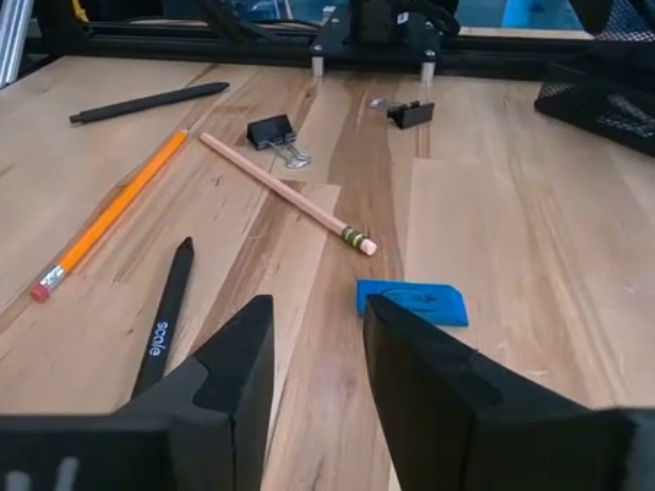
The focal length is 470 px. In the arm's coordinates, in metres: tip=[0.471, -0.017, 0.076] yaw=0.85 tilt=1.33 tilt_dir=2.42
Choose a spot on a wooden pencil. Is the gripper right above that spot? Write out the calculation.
Wooden pencil: at (334, 224)
Where the gripper would land: (320, 490)
Offset right in the picture ~ 0.018 m
Offset up in the picture ~ 0.139 m
Picture right, in the arm's axes = (cos(yaw), sin(yaw)) = (cos(0.85), sin(0.85)) = (0.660, 0.751)
Picture up, in the arm's axes = (-sin(yaw), cos(yaw)) = (-0.751, 0.660)
Move = offset right * picture right + offset up * picture up = 0.018 * (0.660, 0.751) + 0.139 * (-0.751, 0.660) = (-0.093, 0.105) m
Target = tip + move = (0.471, -0.017) + (-0.093, 0.105) = (0.378, 0.088) m
Length of the move = sqrt((-0.093)**2 + 0.105**2) = 0.140 m
Lined up (within 0.02 m)? 0.140 >= 0.02, so no
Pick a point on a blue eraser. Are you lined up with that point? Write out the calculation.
Blue eraser: at (434, 301)
Where the gripper would land: (320, 490)
Offset right in the picture ~ 0.058 m
Offset up in the picture ~ 0.078 m
Picture right, in the arm's axes = (cos(yaw), sin(yaw)) = (cos(0.85), sin(0.85)) = (0.660, 0.751)
Picture up, in the arm's axes = (-sin(yaw), cos(yaw)) = (-0.751, 0.660)
Move = offset right * picture right + offset up * picture up = 0.058 * (0.660, 0.751) + 0.078 * (-0.751, 0.660) = (-0.020, 0.095) m
Target = tip + move = (0.471, -0.017) + (-0.020, 0.095) = (0.451, 0.078) m
Length of the move = sqrt((-0.020)**2 + 0.095**2) = 0.097 m
Lined up (within 0.02 m)? 0.097 >= 0.02, so no
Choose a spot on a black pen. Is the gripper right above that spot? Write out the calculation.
Black pen: at (174, 293)
Where the gripper would land: (320, 490)
Offset right in the picture ~ -0.064 m
Offset up in the picture ~ 0.088 m
Picture right, in the arm's axes = (cos(yaw), sin(yaw)) = (cos(0.85), sin(0.85)) = (0.660, 0.751)
Picture up, in the arm's axes = (-sin(yaw), cos(yaw)) = (-0.751, 0.660)
Move = offset right * picture right + offset up * picture up = -0.064 * (0.660, 0.751) + 0.088 * (-0.751, 0.660) = (-0.108, 0.010) m
Target = tip + move = (0.471, -0.017) + (-0.108, 0.010) = (0.363, -0.007) m
Length of the move = sqrt((-0.108)**2 + 0.010**2) = 0.108 m
Lined up (within 0.02 m)? 0.108 >= 0.02, so no
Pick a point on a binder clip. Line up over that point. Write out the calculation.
Binder clip: at (269, 132)
Where the gripper would land: (320, 490)
Offset right in the picture ~ -0.021 m
Offset up in the picture ~ 0.248 m
Picture right, in the arm's axes = (cos(yaw), sin(yaw)) = (cos(0.85), sin(0.85)) = (0.660, 0.751)
Picture up, in the arm's axes = (-sin(yaw), cos(yaw)) = (-0.751, 0.660)
Move = offset right * picture right + offset up * picture up = -0.021 * (0.660, 0.751) + 0.248 * (-0.751, 0.660) = (-0.200, 0.148) m
Target = tip + move = (0.471, -0.017) + (-0.200, 0.148) = (0.271, 0.131) m
Length of the move = sqrt((-0.200)**2 + 0.148**2) = 0.249 m
Lined up to begin with (within 0.02 m)? 0.249 >= 0.02, so no
